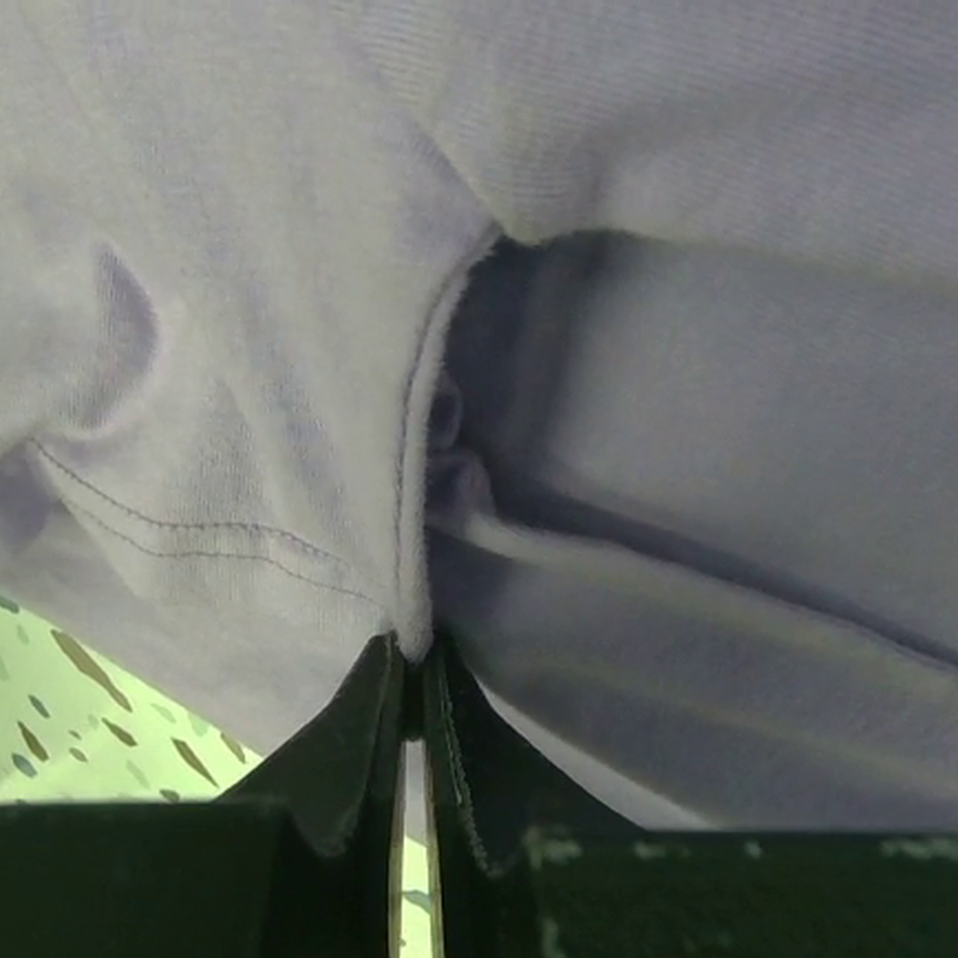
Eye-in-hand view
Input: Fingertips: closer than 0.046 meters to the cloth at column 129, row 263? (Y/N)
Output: N
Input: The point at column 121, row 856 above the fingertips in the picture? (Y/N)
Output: N
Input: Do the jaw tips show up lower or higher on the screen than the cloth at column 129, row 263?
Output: lower
